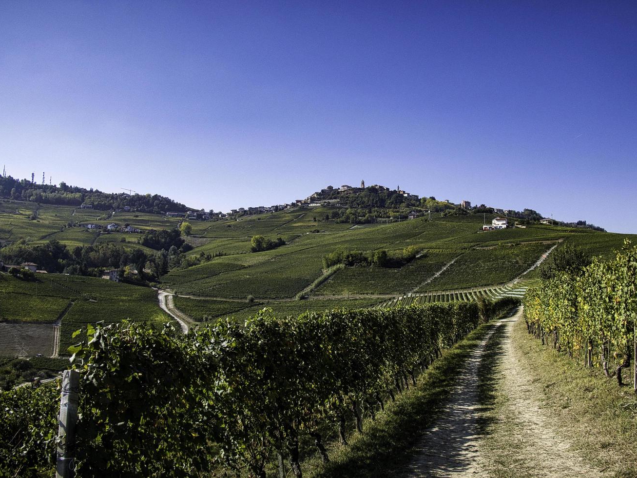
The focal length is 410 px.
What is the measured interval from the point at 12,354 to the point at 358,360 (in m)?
60.0

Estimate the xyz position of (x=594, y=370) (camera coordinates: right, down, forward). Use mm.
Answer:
(8848, 4223, 12789)

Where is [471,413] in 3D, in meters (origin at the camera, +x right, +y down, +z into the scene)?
(3.99, 4.55, 10.54)

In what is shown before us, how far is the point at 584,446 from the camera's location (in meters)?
7.27

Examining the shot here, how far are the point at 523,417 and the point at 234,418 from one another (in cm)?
726

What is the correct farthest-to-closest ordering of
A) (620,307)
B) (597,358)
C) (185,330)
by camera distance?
1. (185,330)
2. (597,358)
3. (620,307)

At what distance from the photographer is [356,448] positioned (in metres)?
8.23

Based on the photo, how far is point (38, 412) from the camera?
803 centimetres

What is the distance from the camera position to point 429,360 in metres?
19.6

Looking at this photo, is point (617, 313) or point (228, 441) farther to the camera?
point (617, 313)

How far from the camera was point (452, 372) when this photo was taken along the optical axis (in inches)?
666

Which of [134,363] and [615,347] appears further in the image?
[615,347]

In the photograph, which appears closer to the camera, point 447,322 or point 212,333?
point 212,333

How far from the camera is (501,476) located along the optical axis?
6561mm

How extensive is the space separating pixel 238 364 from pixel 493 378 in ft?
39.6

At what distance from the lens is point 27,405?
9.58m

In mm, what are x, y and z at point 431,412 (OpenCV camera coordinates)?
(2986, 4598, 10720)

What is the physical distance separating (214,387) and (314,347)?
2884 mm

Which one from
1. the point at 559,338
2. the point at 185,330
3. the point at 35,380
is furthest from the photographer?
the point at 185,330

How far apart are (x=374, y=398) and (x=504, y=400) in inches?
148

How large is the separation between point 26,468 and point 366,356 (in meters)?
7.78

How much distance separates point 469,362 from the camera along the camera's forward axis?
1952 centimetres

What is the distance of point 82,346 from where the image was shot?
4.39 meters
